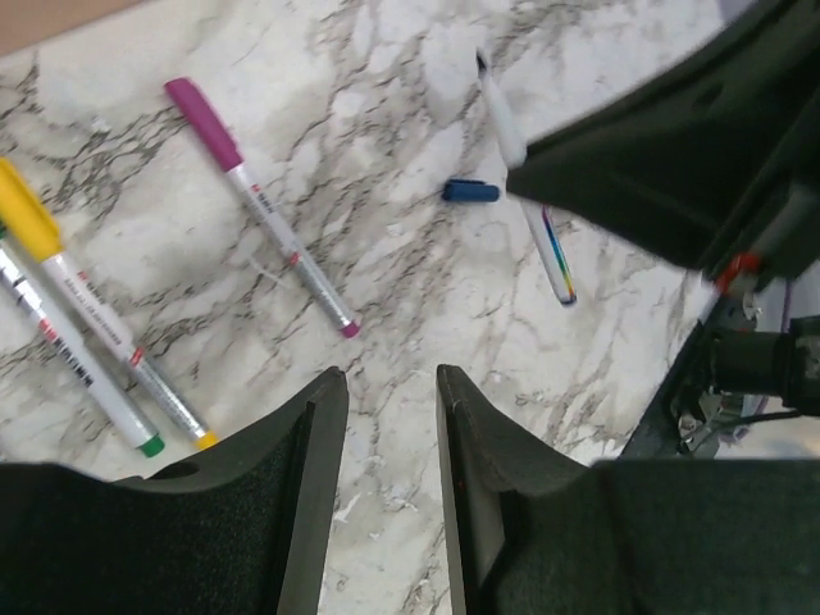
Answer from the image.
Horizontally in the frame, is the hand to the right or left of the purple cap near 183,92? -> Right.
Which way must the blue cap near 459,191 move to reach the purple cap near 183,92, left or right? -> Left.
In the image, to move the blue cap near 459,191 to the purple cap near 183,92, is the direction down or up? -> Up.
